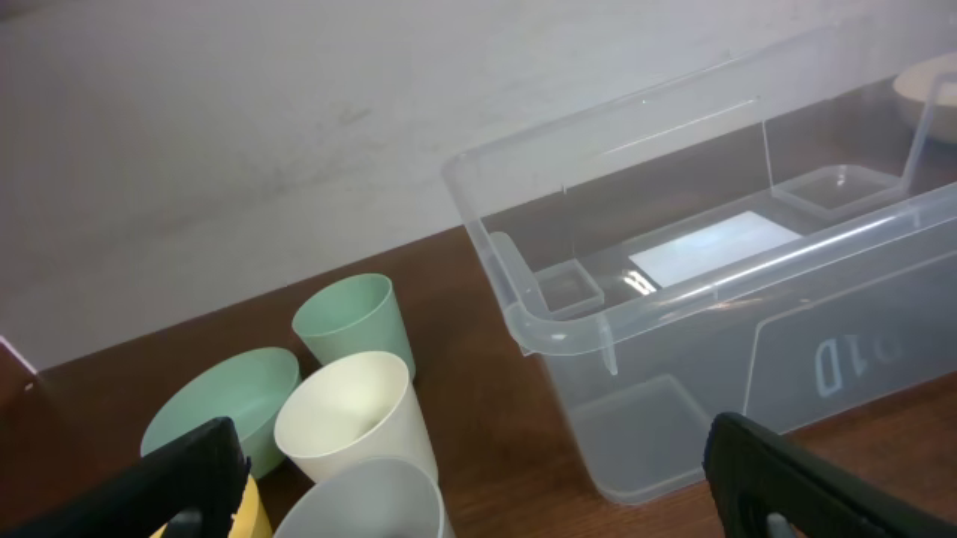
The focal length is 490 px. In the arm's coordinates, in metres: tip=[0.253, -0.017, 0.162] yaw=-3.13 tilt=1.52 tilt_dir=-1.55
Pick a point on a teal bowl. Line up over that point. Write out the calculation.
Teal bowl: pixel (241, 390)
Spot straight below the gripper: below the image
Gap right in the image ≈ -0.256 m
Gap up in the image ≈ 0.246 m
Image right, in the arm's axes = (cos(yaw), sin(yaw)) = (cos(-3.13), sin(-3.13)) = (-1.000, -0.012)
Image up, in the arm's axes = (-sin(yaw), cos(yaw)) = (0.012, -1.000)
Move = gap right × image right + gap up × image up = -0.256 × (-1.000, -0.012) + 0.246 × (0.012, -1.000) = (0.259, -0.243) m
Goal = tip + move = (0.253, -0.017) + (0.259, -0.243) = (0.512, -0.260) m
Distance to move = √(0.259² + (-0.243)²) = 0.355 m
Lined up before the move (within 0.02 m)? 0.355 ≥ 0.02, so no
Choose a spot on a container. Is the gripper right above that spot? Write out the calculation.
Container: pixel (712, 224)
Spot straight below the gripper: below the image
Gap right in the image ≈ 0.179 m
Gap up in the image ≈ 0.349 m
Image right, in the arm's axes = (cos(yaw), sin(yaw)) = (cos(-3.13), sin(-3.13)) = (-1.000, -0.012)
Image up, in the arm's axes = (-sin(yaw), cos(yaw)) = (0.012, -1.000)
Move = gap right × image right + gap up × image up = 0.179 × (-1.000, -0.012) + 0.349 × (0.012, -1.000) = (-0.175, -0.351) m
Goal = tip + move = (0.253, -0.017) + (-0.175, -0.351) = (0.078, -0.368) m
Distance to move = √((-0.175)² + (-0.351)²) = 0.392 m
Lined up (within 0.02 m)? 0.392 ≥ 0.02, so no
